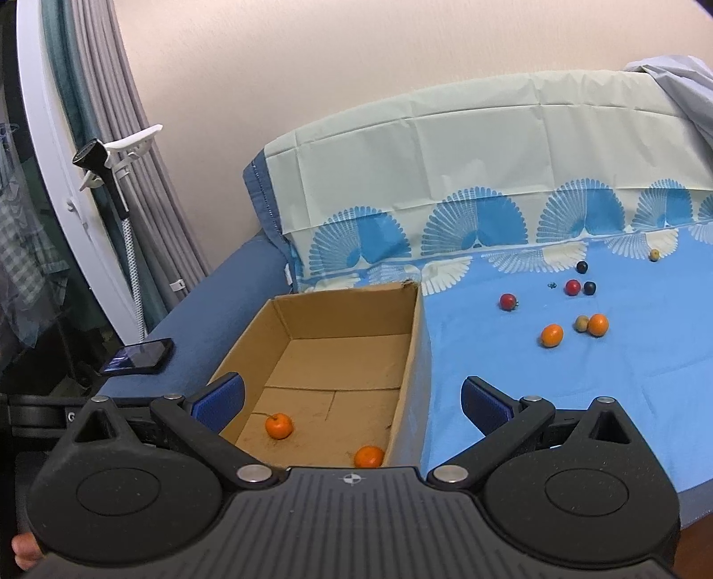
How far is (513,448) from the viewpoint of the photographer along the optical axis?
0.06 m

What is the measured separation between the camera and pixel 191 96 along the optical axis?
2.927 ft

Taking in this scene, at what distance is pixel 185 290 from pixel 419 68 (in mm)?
975

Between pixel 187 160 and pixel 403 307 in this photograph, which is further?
pixel 187 160

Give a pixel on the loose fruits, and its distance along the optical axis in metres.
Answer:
(551, 335), 0.465 metres

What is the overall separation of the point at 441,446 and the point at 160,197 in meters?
1.16

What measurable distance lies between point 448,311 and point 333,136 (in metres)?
0.51

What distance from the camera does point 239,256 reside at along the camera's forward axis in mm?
828

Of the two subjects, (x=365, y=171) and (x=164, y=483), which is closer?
(x=164, y=483)

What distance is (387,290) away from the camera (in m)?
0.55

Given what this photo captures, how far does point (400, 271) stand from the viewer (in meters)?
0.82

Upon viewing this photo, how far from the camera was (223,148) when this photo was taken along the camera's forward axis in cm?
98.1

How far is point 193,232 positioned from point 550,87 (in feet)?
4.20

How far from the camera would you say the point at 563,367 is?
0.43m

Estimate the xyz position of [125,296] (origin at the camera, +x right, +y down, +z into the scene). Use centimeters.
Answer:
(-87.2, -0.7, 106.6)

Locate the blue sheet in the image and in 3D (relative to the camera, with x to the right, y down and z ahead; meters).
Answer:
(579, 379), at (0.334, 0.119, 0.398)

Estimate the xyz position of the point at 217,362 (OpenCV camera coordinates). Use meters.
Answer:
(-0.239, 0.114, 0.546)

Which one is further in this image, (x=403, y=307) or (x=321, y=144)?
(x=321, y=144)

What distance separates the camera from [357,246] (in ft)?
2.77
